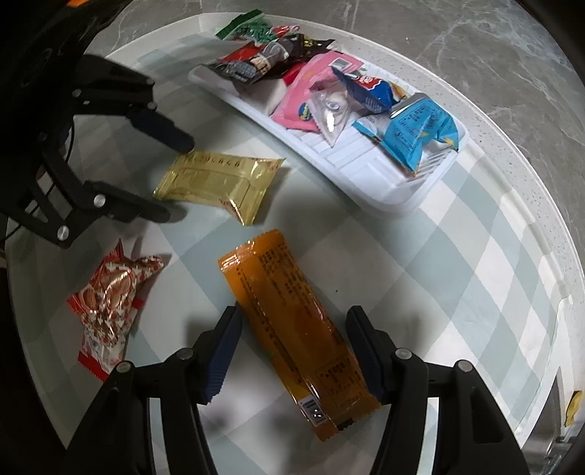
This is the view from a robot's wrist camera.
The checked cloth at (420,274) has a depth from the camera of 13.9 cm.
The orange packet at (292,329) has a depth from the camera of 11.5 cm.
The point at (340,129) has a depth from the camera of 17.4 cm.
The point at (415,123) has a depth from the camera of 13.2 cm.
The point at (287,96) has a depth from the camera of 16.2 cm.
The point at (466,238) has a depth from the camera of 15.2 cm.
